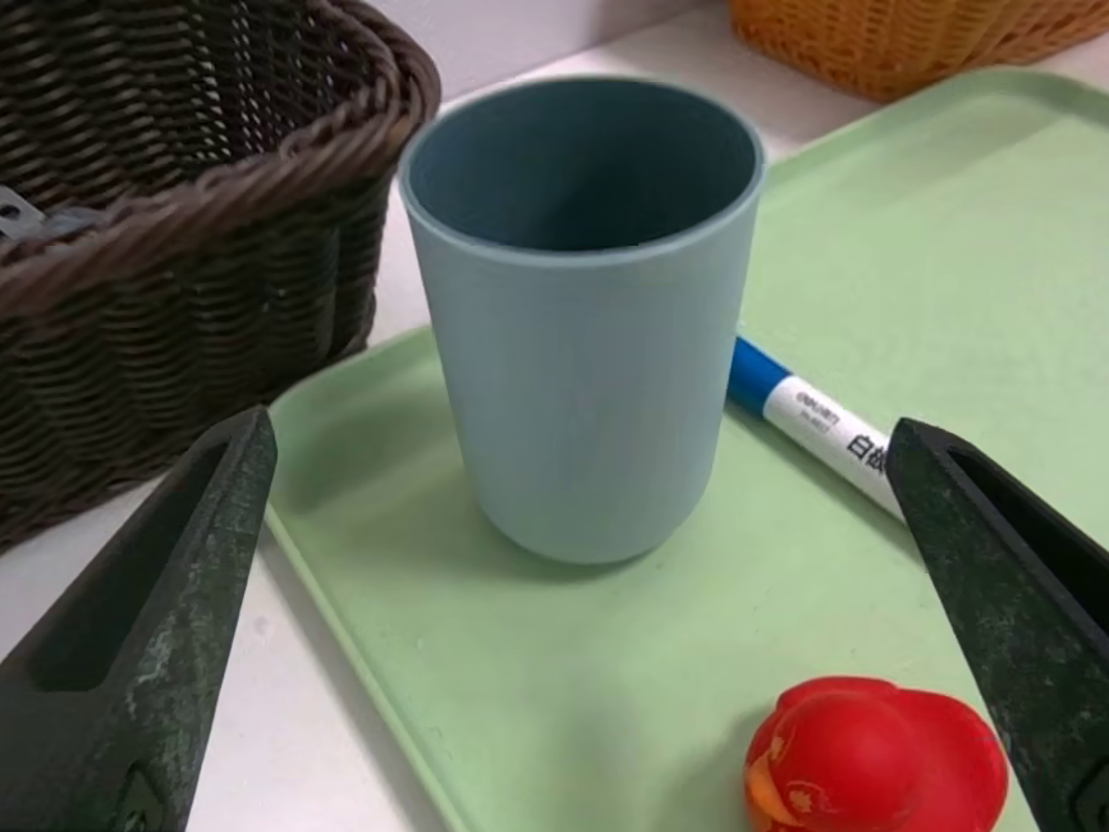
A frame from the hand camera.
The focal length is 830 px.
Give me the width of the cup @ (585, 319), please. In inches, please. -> 2.6
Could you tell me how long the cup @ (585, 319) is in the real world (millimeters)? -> 116
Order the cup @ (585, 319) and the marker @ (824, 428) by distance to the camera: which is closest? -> cup
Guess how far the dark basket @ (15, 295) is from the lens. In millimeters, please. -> 169
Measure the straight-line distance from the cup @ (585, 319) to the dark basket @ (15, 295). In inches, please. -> 4.6
